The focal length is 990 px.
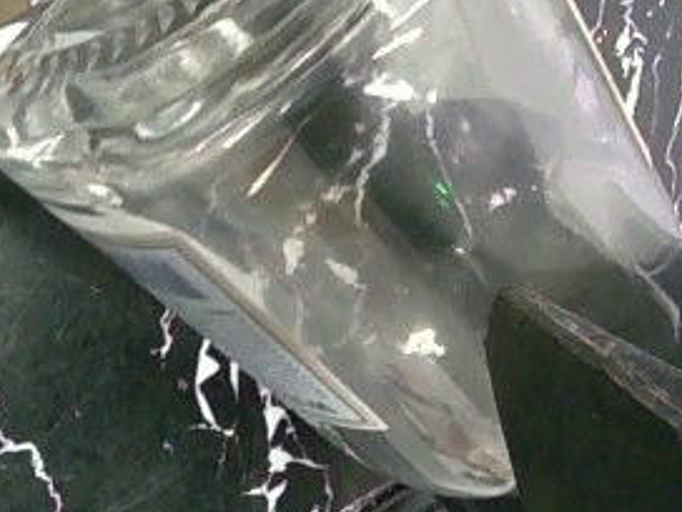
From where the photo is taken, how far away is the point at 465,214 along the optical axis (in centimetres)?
15.8

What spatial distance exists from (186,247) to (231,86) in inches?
0.95

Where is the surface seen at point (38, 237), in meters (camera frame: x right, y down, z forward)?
(-0.060, -0.004, 0.190)

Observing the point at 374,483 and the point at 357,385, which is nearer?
the point at 357,385

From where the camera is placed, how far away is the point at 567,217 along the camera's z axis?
0.580 ft

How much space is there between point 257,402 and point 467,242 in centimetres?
10.9

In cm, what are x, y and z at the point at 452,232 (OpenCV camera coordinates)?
(1.7, -0.4, 15.8)

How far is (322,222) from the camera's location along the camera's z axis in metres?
0.14

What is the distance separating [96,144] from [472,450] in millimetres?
91

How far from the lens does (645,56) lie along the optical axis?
1.156 ft

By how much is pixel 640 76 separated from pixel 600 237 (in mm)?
188

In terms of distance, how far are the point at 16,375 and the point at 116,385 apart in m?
0.03

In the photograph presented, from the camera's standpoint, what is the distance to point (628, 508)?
0.357 ft

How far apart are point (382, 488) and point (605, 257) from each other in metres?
0.14

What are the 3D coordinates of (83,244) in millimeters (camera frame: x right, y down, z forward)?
(-53, -2, 198)

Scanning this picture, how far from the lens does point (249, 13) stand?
0.12 m

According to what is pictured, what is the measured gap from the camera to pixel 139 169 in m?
0.12

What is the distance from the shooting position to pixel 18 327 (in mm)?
192

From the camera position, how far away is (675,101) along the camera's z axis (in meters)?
0.38
